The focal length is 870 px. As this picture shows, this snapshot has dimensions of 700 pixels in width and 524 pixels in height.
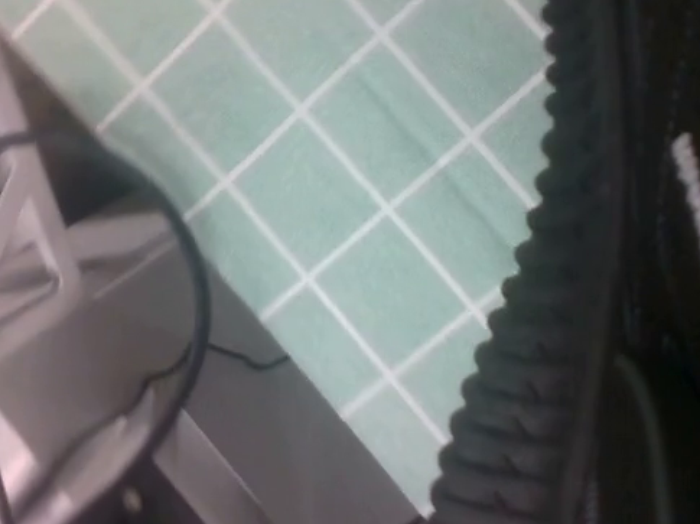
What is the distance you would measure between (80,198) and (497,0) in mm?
170

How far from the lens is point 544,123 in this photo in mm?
301

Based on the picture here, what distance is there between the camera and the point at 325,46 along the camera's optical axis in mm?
311

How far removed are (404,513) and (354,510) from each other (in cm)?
1.9

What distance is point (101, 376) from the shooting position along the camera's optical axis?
1.117 ft

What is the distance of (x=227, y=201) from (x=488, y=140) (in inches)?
3.86

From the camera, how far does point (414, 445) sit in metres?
0.325

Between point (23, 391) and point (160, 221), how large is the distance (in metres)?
0.090

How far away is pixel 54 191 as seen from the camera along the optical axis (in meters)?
0.337

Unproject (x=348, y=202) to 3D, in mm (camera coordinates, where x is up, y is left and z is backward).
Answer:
(22, 1, -317)

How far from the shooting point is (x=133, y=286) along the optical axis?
33.4 centimetres

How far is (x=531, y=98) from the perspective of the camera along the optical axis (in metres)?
0.301

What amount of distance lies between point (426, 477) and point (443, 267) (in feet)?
0.259

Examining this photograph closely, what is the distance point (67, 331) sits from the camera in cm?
34.2

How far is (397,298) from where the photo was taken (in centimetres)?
31.9

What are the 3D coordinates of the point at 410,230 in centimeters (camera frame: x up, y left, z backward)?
(1.1, -2.2, -31.5)

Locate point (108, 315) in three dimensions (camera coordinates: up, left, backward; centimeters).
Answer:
(-2.1, 9.3, -33.9)

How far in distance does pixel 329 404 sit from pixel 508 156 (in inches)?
4.45
